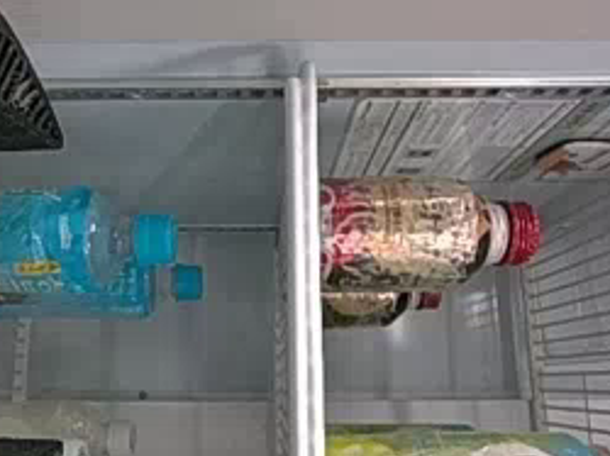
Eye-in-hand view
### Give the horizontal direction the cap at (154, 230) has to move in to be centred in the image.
Right.

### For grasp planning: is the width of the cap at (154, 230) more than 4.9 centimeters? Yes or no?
No.

